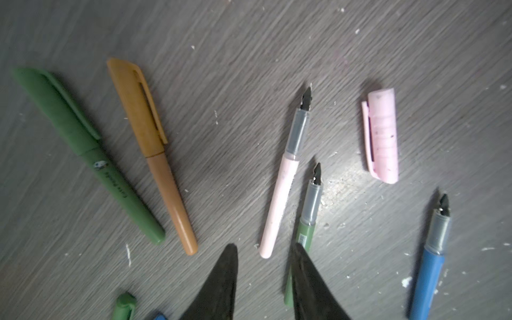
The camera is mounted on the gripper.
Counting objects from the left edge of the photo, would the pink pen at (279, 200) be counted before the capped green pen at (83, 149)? no
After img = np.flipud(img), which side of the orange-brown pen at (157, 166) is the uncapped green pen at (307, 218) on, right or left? right
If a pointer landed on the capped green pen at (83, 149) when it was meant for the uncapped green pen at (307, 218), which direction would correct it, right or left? right
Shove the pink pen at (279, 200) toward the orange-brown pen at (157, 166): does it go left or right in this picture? left
